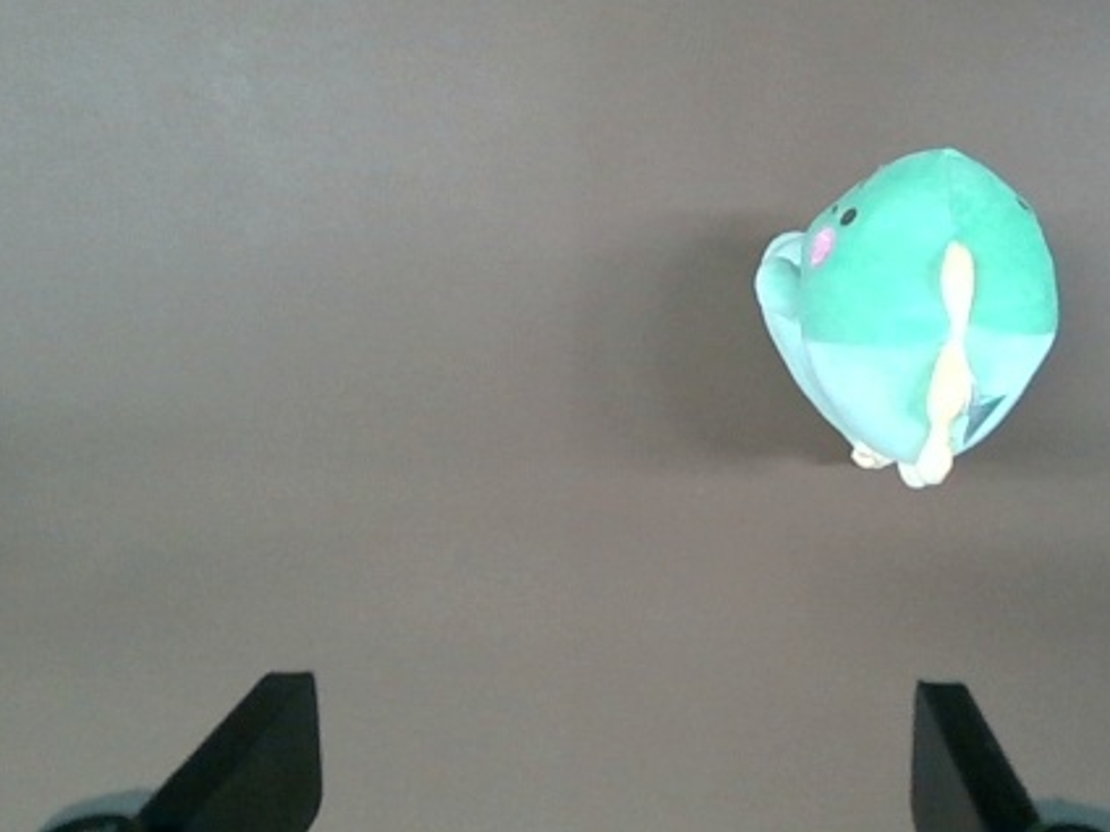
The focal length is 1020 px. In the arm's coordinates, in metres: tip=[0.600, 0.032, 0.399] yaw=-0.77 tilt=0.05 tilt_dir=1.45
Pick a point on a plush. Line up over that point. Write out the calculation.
Plush: at (909, 307)
Where the gripper would land: (688, 389)
Gap right in the picture ≈ 0.088 m
Gap up in the picture ≈ 0.052 m
Picture right, in the arm's axes = (cos(yaw), sin(yaw)) = (cos(-0.77), sin(-0.77)) = (0.718, -0.696)
Picture up, in the arm's axes = (-sin(yaw), cos(yaw)) = (0.696, 0.718)
Move = gap right * picture right + gap up * picture up = 0.088 * (0.718, -0.696) + 0.052 * (0.696, 0.718) = (0.099, -0.024) m
New position = tip + move = (0.600, 0.032) + (0.099, -0.024) = (0.699, 0.008) m
Length of the move = sqrt(0.099^2 + (-0.024)^2) = 0.102 m
Lined up already (within 0.02 m)? 0.102 >= 0.02, so no
